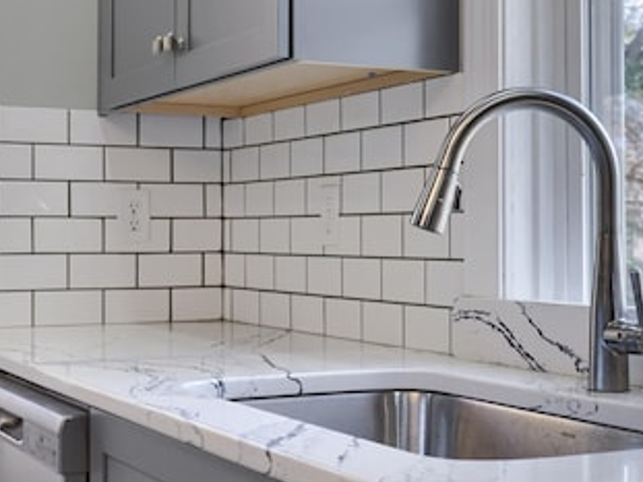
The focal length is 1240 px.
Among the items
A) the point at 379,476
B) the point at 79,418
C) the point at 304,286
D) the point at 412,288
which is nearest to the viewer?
the point at 379,476

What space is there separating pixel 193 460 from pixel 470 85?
2.95 ft

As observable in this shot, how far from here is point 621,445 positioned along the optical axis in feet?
4.86

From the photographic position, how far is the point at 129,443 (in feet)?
5.46

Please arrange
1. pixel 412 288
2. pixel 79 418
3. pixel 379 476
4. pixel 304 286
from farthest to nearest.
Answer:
pixel 304 286 > pixel 412 288 > pixel 79 418 > pixel 379 476

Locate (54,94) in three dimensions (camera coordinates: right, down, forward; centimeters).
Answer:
(-62, -34, 290)

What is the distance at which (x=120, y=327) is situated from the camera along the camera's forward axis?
2843mm

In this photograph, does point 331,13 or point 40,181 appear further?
point 40,181

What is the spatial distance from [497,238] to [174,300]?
48.1 inches

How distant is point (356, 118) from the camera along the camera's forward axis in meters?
2.44

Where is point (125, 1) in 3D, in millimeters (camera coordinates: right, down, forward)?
(-434, -531, 2759)

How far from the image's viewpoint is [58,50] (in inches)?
114

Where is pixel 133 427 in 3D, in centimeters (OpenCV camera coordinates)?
(-25, 25, 165)

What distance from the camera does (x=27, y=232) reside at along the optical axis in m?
2.87

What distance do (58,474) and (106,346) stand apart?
0.51 m

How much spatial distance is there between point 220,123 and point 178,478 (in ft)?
5.52

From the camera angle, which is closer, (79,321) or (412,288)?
(412,288)

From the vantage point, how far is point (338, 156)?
99.0 inches

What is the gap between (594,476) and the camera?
1033 mm

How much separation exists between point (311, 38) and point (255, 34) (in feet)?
0.41

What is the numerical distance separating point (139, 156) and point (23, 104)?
295 millimetres

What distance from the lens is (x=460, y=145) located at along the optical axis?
153cm

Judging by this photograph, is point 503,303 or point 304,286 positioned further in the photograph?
point 304,286
